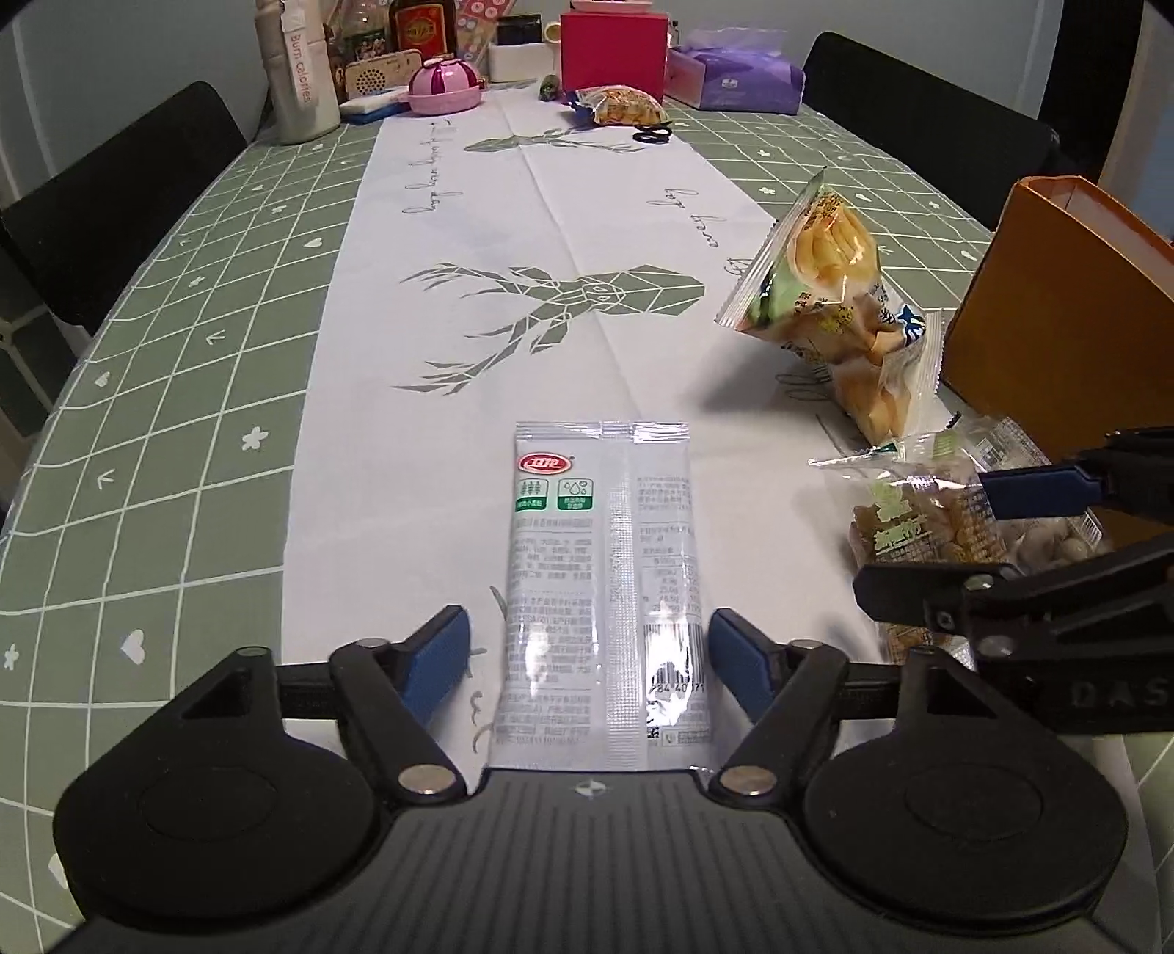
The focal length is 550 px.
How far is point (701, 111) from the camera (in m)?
0.513
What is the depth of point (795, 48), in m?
0.672
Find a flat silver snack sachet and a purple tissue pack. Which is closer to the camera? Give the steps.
Flat silver snack sachet: pixel (602, 572), depth ≈ 16.0 cm
Purple tissue pack: pixel (734, 73), depth ≈ 47.7 cm
Compare the depths: 16.0 < 47.7
Answer: flat silver snack sachet
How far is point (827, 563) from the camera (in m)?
0.174
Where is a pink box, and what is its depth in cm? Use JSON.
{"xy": [613, 44], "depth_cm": 44.4}
